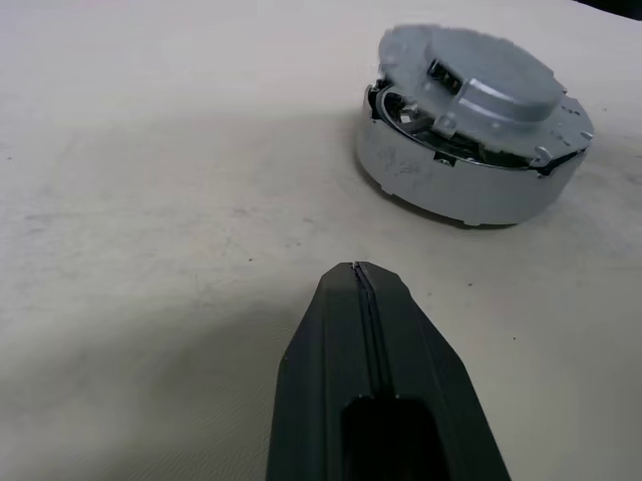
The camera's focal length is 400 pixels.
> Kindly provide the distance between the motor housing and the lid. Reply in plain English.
Estimated: 3.5 cm.
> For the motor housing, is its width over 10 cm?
nope
